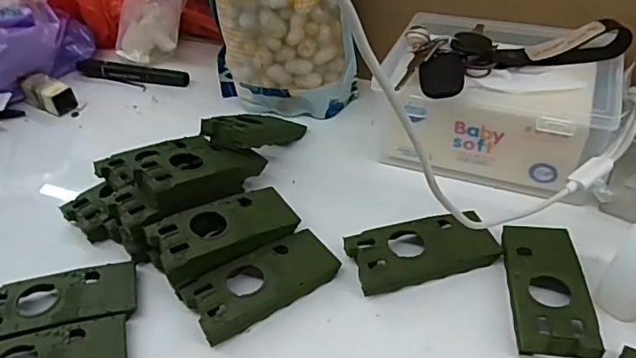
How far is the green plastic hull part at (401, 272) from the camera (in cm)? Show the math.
Endpoints: (358, 275), (494, 238)
True span ≈ 10.2 cm
Span in the image = √((494 - 358)² + (275 - 238)²) = 141 px
Focal length ≈ 540 px
Depth = focal length · true span / span in the image = 540 · 10.2 / 141 = 39.1 cm
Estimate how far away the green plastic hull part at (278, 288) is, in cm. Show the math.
Endpoints: (199, 322), (327, 247)
True span ≈ 10.3 cm
Span in the image = √((327 - 199)² + (322 - 247)²) = 148 px
Depth = focal length · true span / span in the image = 540 · 10.3 / 148 = 37.6 cm
